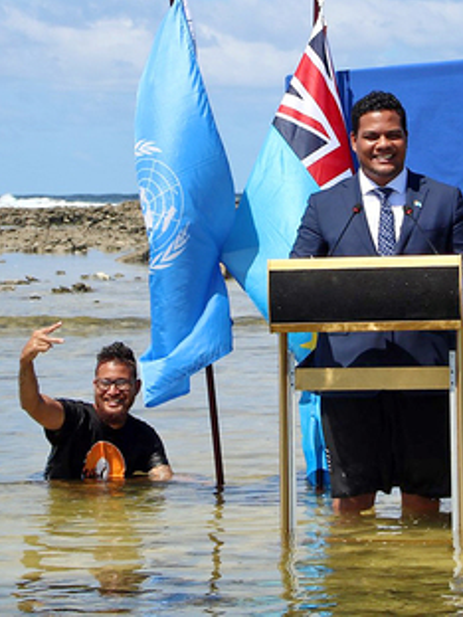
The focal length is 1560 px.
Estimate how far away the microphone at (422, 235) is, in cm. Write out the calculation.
Opposite edges: (419, 203), (419, 255)
True size across the line of sight: about 19.4 cm
Apparent size = 255 - 203 = 52 px
Depth = focal length * true size / apparent size = 1560 * 19.4 / 52 = 582.0 cm
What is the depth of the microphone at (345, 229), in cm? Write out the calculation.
Opposite edges: (363, 204), (331, 257)
True size across the line of sight: about 23.0 cm
Apparent size = sqrt((363 - 331)^2 + (257 - 204)^2) = 62 px
Depth = focal length * true size / apparent size = 1560 * 23.0 / 62 = 578.7 cm
